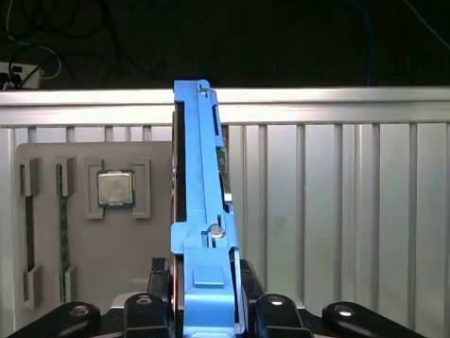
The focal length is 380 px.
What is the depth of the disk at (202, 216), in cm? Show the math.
True span ≈ 2.4 cm
Opposite edges: (173, 220), (233, 213)
Apparent span = √((233 − 173)² + (220 − 213)²) = 60 px
Depth = focal length × true span ÷ apparent span = 380 × 2.4 ÷ 60 = 15.2 cm
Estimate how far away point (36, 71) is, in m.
1.209
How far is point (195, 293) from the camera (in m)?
0.116
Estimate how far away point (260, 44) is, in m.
1.228
